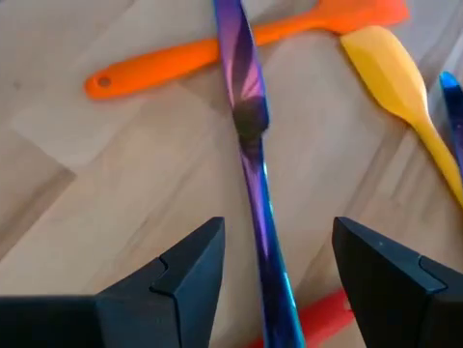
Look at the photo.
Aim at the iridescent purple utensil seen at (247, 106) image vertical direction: up
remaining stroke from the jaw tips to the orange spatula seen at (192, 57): 87 millimetres
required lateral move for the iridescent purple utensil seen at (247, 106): left
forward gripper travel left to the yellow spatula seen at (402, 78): 103 millimetres
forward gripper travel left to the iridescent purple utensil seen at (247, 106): 71 millimetres
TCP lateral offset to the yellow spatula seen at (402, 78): right: 80 millimetres
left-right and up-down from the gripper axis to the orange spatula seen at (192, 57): left: 45 millimetres, up: 55 millimetres
